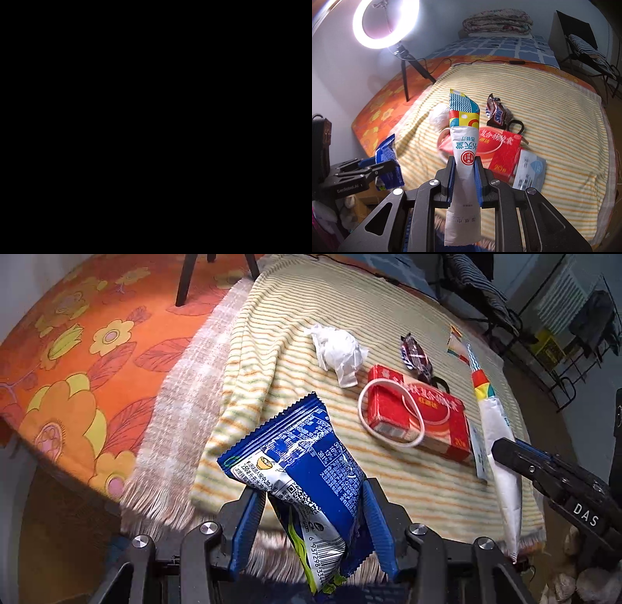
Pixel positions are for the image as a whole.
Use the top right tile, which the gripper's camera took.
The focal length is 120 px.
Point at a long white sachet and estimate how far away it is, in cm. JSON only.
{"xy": [465, 155], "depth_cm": 11.4}
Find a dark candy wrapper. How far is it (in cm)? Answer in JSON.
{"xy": [497, 114], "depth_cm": 22.5}
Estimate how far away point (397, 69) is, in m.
0.688
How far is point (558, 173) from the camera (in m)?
0.153
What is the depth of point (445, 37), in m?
0.952
